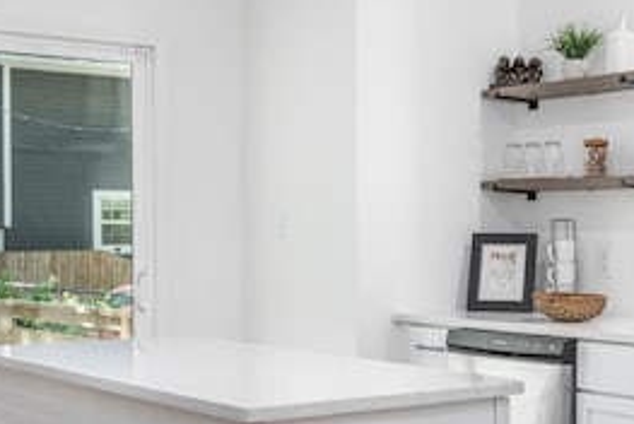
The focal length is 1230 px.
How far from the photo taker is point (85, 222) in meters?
5.17

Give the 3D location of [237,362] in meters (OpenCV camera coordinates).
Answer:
(-0.19, 0.36, 3.00)

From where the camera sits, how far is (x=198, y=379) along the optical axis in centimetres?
268

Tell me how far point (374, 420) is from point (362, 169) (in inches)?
92.2

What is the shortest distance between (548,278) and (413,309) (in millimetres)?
541

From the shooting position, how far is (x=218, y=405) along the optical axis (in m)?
2.31

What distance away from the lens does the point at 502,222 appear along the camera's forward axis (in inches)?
200

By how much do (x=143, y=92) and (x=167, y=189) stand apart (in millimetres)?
416

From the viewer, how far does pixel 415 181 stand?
4821 mm

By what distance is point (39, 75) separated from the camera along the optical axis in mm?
5077

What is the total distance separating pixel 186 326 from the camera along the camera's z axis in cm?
531

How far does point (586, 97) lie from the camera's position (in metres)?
4.73

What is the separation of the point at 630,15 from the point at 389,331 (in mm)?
1502

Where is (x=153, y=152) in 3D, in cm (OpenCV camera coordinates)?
(-68, -24, 527)

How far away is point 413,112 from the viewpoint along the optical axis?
15.8 ft

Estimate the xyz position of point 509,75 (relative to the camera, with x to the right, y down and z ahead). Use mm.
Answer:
(766, -542, 4862)

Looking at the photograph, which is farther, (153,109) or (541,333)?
(153,109)

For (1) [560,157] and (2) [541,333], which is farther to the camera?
(1) [560,157]

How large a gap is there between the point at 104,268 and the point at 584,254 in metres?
1.97

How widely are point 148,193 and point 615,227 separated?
6.43 ft
